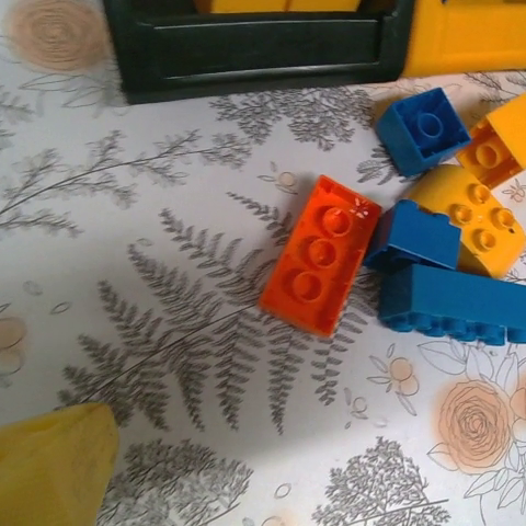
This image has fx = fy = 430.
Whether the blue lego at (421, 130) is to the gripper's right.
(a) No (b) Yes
(b)
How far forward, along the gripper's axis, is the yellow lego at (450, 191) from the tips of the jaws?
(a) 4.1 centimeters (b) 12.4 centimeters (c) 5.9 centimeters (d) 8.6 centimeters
(b)
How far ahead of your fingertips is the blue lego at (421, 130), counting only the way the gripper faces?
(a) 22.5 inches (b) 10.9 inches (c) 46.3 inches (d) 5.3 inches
(d)
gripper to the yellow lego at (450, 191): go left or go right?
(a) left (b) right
(b)
